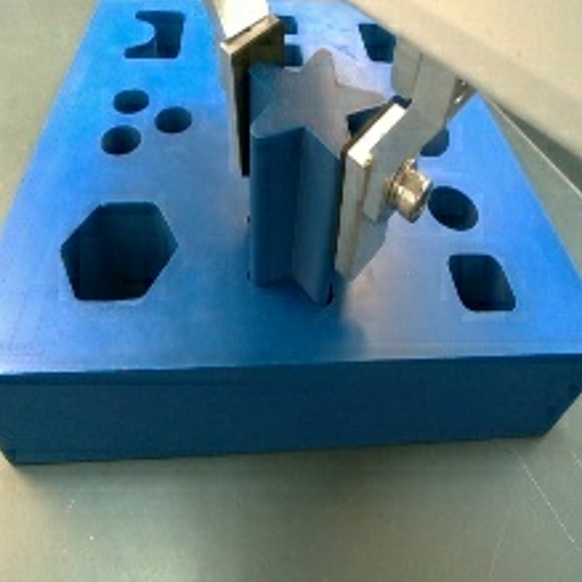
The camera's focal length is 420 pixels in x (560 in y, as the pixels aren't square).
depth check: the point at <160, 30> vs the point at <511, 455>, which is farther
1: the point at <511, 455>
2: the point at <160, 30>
2
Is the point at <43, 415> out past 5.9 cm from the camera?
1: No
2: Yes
2
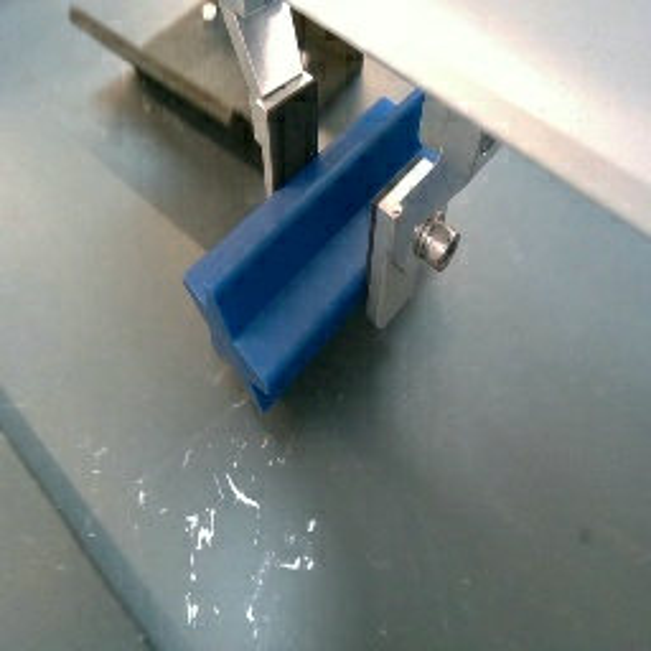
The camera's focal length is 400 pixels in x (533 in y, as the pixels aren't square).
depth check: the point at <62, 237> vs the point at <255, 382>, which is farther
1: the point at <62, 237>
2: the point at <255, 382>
1
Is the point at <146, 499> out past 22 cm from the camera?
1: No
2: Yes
1
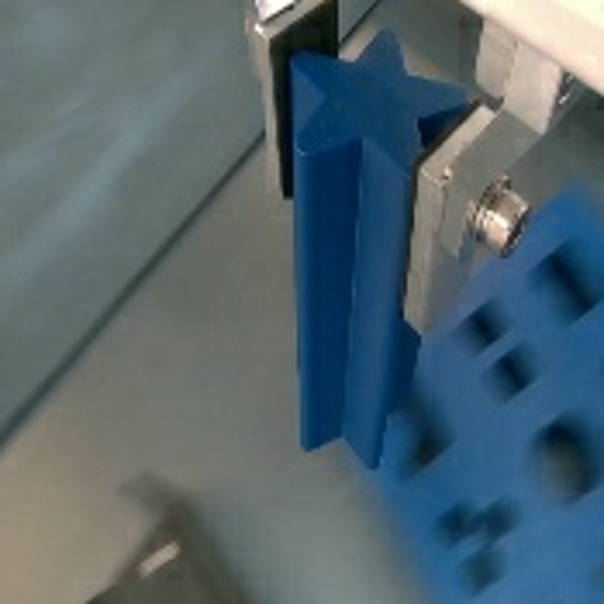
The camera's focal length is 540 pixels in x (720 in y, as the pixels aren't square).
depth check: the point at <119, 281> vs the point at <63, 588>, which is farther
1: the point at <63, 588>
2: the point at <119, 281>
2
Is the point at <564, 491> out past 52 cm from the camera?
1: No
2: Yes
1
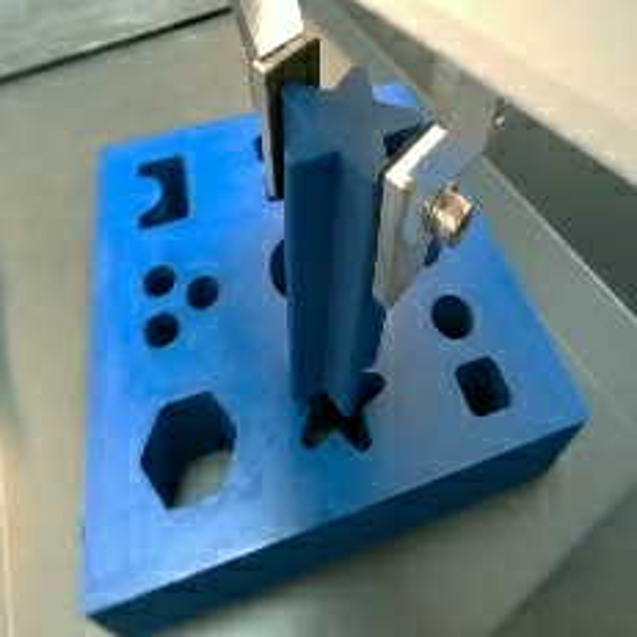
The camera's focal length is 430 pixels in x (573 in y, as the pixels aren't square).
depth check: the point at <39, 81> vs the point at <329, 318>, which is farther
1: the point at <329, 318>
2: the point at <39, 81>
2
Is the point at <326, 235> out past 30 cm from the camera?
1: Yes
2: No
2
